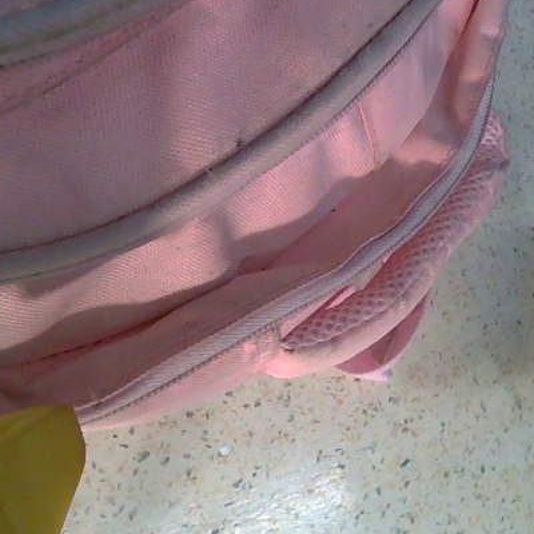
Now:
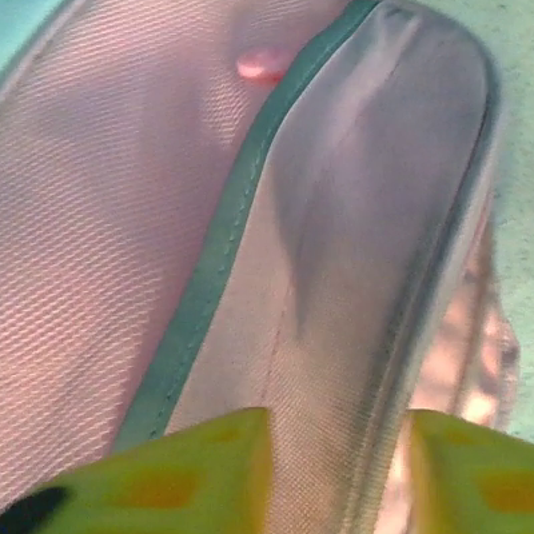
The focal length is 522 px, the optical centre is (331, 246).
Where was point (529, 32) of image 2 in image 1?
out of view
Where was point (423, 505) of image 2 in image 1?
on the gripper
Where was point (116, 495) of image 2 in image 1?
on the gripper
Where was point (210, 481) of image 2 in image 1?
on the gripper
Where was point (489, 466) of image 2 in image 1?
on the gripper
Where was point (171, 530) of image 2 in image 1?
on the gripper
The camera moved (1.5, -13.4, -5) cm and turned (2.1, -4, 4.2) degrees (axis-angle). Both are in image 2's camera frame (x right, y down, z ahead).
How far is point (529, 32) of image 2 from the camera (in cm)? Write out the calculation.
Same point in image 1: out of view, so can't triangulate
Estimated depth ≈ 44.9 cm
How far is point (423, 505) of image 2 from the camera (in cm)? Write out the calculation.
Same point in image 1: it moves with the camera, so can't triangulate
Estimated depth ≈ 7.7 cm
